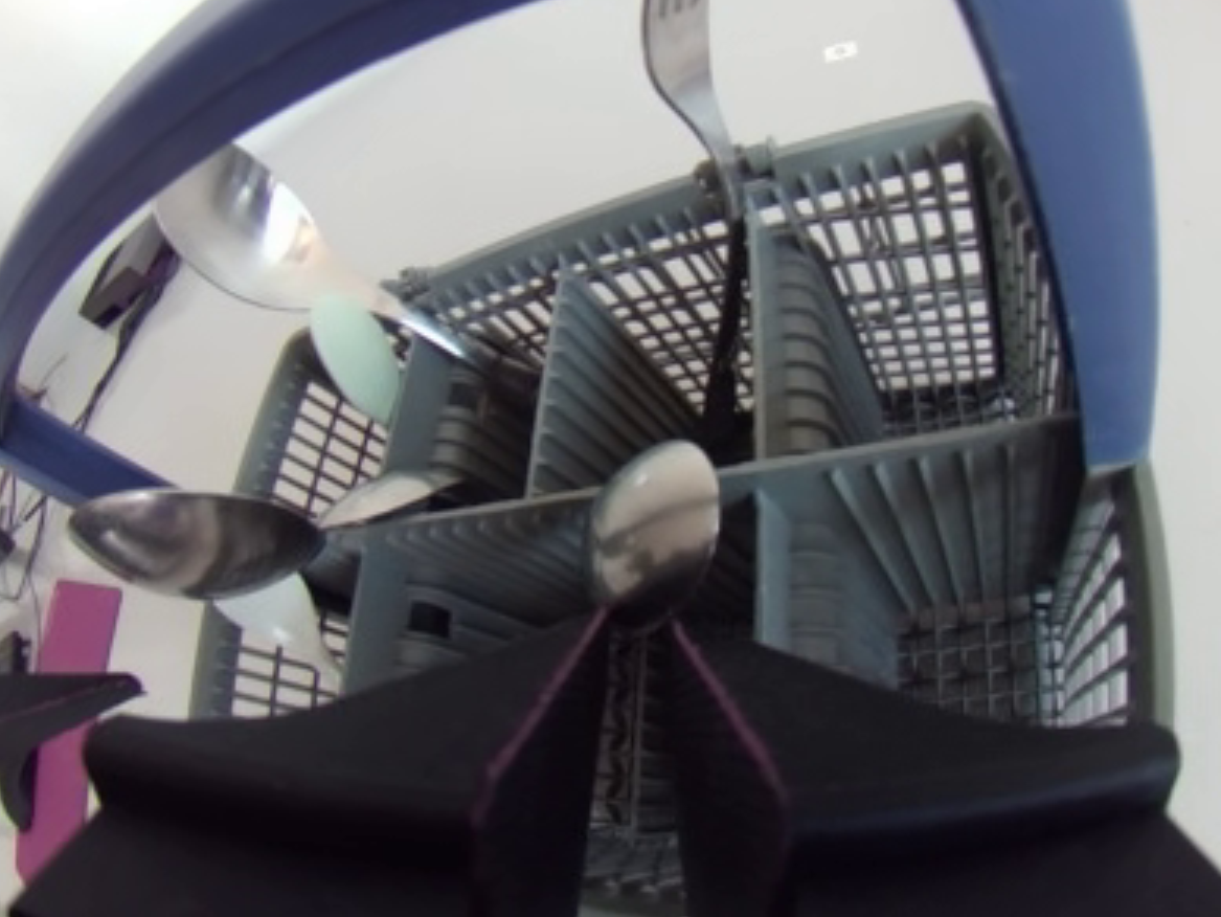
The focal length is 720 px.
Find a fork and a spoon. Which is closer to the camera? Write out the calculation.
Fork: pixel (688, 54), depth ≈ 13.4 cm
Spoon: pixel (651, 526), depth ≈ 10.4 cm
Depths: 10.4 < 13.4
Closer: spoon
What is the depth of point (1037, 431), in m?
0.102
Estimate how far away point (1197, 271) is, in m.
0.195
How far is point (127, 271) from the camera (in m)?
0.763
